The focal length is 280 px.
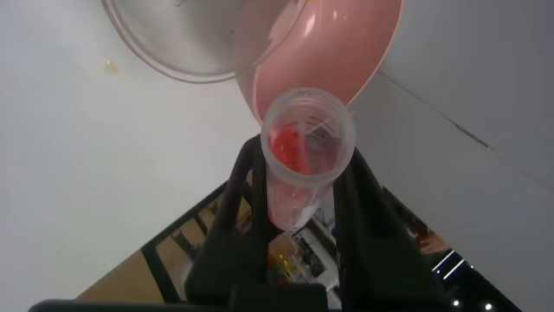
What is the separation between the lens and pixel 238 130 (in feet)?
1.070

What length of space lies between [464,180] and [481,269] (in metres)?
0.176

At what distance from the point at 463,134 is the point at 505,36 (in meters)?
0.152

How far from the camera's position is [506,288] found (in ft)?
1.444

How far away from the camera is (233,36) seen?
0.758 feet

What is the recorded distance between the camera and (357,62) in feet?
0.896

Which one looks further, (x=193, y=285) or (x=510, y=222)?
(x=510, y=222)

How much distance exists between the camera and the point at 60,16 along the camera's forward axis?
6.10 inches

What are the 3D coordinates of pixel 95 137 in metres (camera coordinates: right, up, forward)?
(-0.141, 0.017, 0.220)

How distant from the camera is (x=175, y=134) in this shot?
0.270 m

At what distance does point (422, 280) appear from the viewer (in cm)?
6.7

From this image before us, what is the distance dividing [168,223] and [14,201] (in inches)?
6.81

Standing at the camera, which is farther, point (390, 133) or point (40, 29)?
point (390, 133)

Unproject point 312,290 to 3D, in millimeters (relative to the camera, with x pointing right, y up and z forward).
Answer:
(9, -31, 65)

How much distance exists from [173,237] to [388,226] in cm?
121.0

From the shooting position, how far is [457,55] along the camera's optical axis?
0.298 meters

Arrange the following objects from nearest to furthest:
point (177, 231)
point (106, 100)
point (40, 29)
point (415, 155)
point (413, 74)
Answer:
point (40, 29)
point (106, 100)
point (413, 74)
point (415, 155)
point (177, 231)

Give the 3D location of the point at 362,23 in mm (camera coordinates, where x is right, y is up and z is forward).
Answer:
(78, 121, 251)

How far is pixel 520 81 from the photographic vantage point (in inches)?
10.25

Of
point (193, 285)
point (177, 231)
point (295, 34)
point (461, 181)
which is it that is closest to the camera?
point (193, 285)

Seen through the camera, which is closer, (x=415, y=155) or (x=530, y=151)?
(x=530, y=151)

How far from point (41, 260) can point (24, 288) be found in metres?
0.045

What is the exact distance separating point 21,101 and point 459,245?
0.594m
